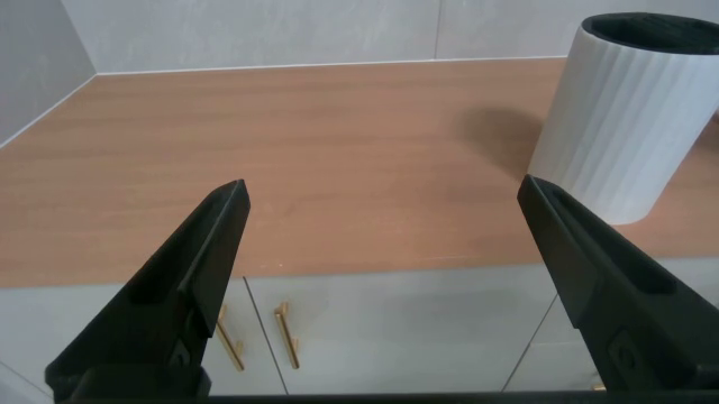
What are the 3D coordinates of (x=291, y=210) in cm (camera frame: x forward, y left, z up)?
(47.0, 8.5, -0.6)

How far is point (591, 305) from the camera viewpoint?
0.297ft

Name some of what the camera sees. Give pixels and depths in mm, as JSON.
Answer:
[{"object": "holder", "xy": [624, 112], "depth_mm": 363}]

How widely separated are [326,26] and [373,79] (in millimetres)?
159

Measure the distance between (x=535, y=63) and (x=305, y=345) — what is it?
808 mm

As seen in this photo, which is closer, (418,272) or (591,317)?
(591,317)

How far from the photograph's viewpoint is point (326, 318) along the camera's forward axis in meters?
0.489

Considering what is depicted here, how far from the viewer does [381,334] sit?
1.752 feet

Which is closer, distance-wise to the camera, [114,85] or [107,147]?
[107,147]

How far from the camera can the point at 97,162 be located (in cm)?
56.6

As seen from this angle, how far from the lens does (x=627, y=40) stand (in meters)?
0.399

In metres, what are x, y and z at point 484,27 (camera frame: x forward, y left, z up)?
(0.824, -0.288, 0.406)

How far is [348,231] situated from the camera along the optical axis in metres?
0.440

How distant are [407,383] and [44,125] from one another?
2.696 ft

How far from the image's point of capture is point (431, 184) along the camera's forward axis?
50.6cm

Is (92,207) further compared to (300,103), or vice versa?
(300,103)

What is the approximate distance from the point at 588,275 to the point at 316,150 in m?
0.511

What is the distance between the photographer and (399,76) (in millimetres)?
807
